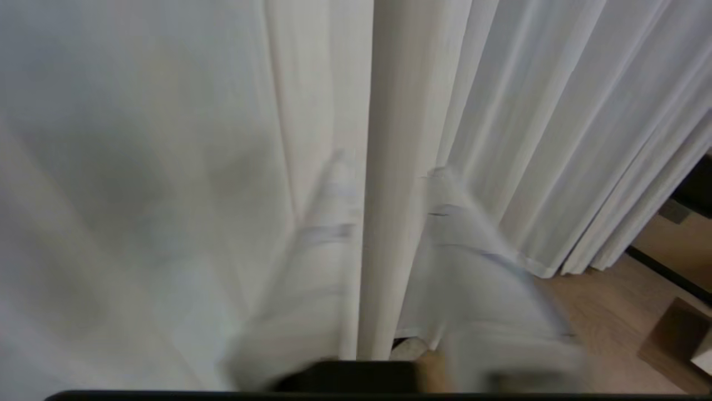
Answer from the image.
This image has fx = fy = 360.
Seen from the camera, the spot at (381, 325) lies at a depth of 0.67 metres.
